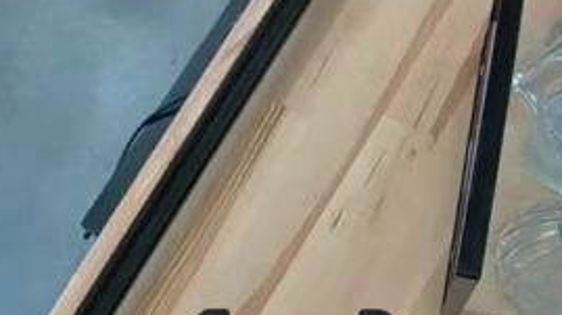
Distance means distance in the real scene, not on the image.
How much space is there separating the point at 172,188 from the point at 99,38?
1.186 metres

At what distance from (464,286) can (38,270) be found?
1.297 metres

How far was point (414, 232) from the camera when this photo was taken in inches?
19.03

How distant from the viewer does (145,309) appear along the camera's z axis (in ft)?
1.619

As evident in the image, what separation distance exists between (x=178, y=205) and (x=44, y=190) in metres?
1.087

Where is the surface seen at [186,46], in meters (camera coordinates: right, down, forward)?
(-0.216, -0.248, 1.557)

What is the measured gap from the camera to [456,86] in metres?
0.514

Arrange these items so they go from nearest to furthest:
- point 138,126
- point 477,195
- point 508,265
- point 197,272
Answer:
point 477,195 → point 508,265 → point 197,272 → point 138,126

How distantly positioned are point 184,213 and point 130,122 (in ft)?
3.438

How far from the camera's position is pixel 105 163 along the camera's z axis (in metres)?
1.497

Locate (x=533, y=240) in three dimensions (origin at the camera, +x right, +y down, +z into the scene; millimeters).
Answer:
(155, 52, 424)

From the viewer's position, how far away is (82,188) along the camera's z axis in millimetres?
1487

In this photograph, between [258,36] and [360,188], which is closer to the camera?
[360,188]

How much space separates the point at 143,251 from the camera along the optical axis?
50.1 centimetres

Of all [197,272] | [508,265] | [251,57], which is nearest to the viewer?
[508,265]

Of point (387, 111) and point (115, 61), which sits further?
point (115, 61)

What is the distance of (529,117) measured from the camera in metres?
0.451

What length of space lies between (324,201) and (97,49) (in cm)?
122.3

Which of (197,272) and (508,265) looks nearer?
(508,265)

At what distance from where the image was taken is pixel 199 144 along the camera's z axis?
1.705ft

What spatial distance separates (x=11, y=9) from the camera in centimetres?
167.2

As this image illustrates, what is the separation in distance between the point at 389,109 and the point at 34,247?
115.7 cm

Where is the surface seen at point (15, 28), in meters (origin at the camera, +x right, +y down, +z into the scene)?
(-0.651, -0.315, 1.652)
